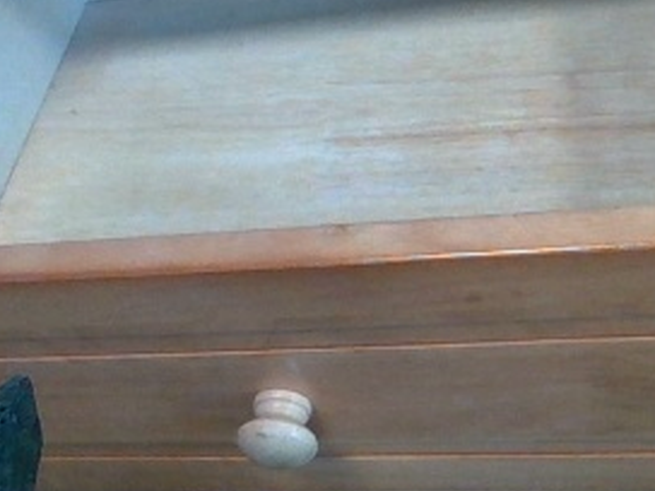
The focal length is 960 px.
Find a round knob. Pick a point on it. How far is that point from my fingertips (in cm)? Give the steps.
Where the fingertips would meet: at (412, 402), depth ≈ 10.0 cm
Round knob: at (278, 439), depth ≈ 28.9 cm
Ahead = object depth - fingertip depth = 28.9 - 10.0 = 18.9 cm
Right of the fingertips ≈ -2.6 cm
Down from the fingertips ≈ 5.3 cm
Total distance = sqrt(ahead^2 + right^2 + down^2) = sqrt(18.9^2 + (-2.6)^2 + 5.3^2) = 19.8 cm
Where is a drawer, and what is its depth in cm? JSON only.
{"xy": [449, 152], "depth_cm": 41.2}
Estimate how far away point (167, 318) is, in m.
0.28
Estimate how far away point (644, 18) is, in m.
0.44
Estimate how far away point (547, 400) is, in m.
0.29
